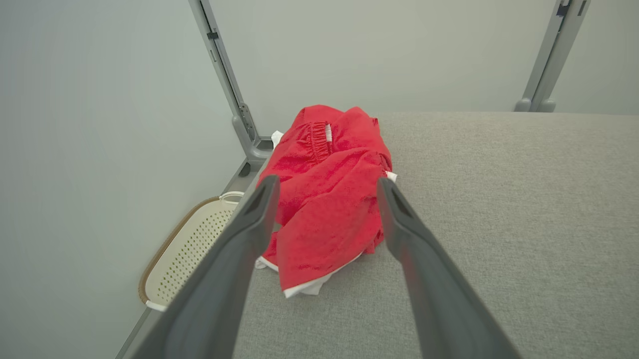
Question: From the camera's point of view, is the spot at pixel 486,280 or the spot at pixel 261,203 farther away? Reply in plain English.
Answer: Checking the spot at pixel 261,203 against the spot at pixel 486,280, the farther from the camera turns out to be the spot at pixel 486,280.

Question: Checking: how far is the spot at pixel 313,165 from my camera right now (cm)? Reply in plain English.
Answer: From where the picture was taken, the spot at pixel 313,165 is about 25.9 cm away.

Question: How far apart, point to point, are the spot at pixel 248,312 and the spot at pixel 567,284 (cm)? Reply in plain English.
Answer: Going straight from the spot at pixel 248,312 to the spot at pixel 567,284 covers 30.6 cm.

